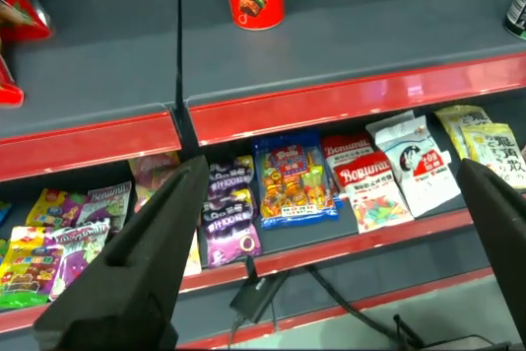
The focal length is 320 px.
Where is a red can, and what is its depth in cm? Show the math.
Position in the image: (250, 16)
Endpoints: (232, 15), (284, 15)
Apparent span = 284 − 232 = 52 px
Actual span ≈ 6.3 cm
Distance from the camera = focal length × actual span ÷ apparent span = 320 × 6.3 ÷ 52 = 38.8 cm
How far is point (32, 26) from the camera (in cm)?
40.0
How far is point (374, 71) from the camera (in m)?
0.338
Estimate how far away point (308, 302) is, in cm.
101.0
